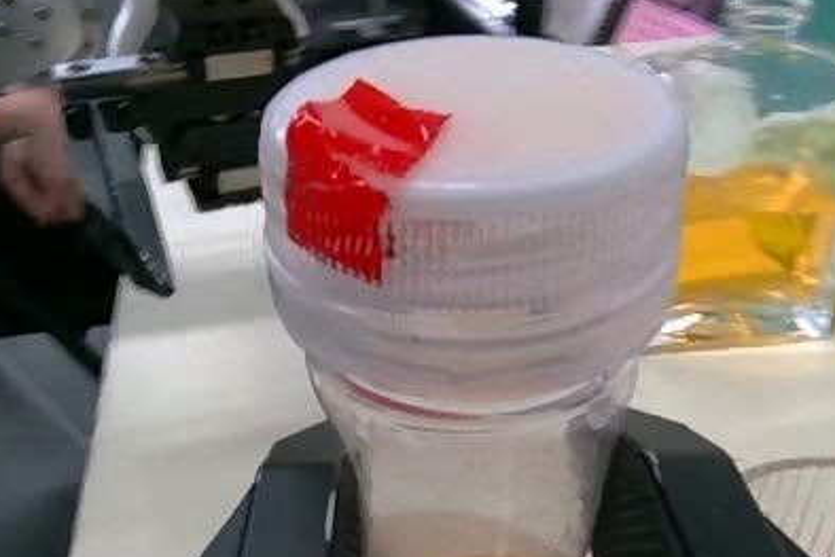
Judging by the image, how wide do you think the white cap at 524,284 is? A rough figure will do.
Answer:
roughly 34mm
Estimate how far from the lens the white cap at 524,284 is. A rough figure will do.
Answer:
roughly 62mm
